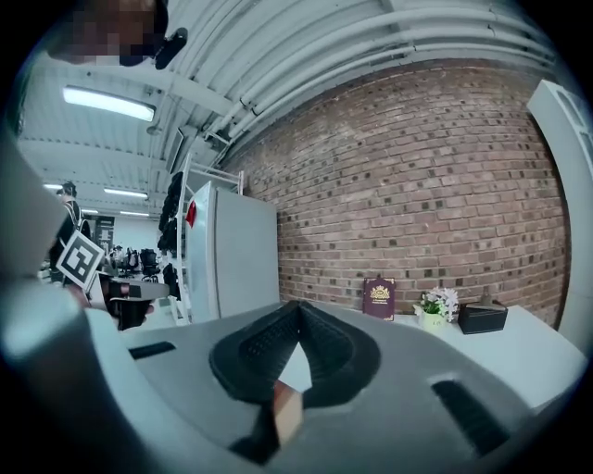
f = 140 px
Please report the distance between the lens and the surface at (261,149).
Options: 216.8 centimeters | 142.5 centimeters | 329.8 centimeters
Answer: 142.5 centimeters
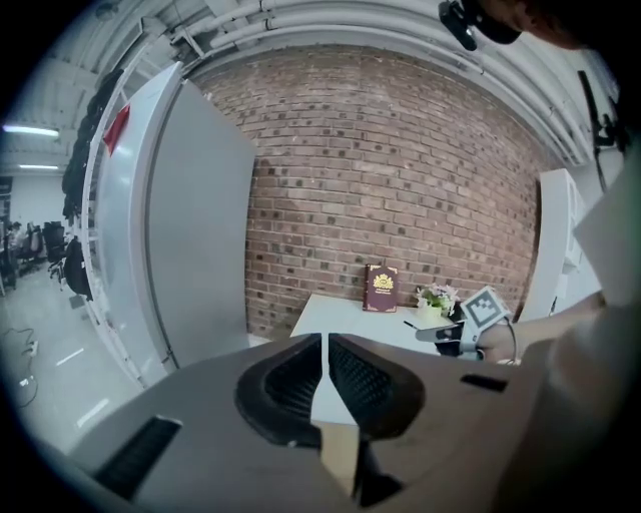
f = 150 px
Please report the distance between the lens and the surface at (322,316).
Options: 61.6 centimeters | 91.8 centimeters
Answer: 61.6 centimeters
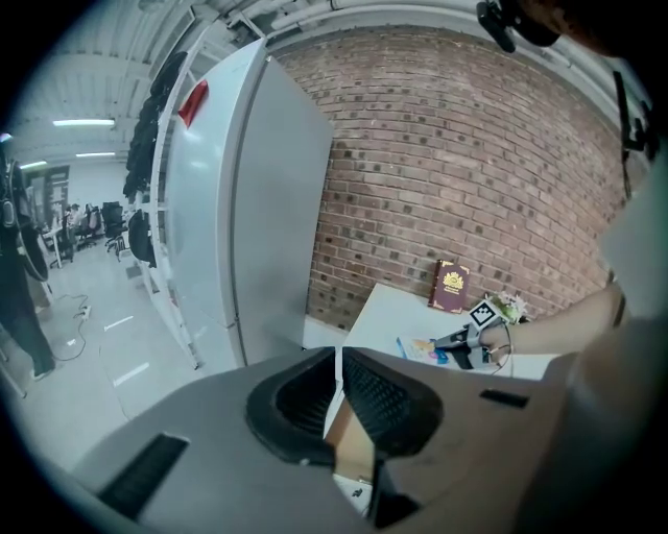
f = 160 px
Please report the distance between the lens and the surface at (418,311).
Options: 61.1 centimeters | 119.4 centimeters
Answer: 61.1 centimeters
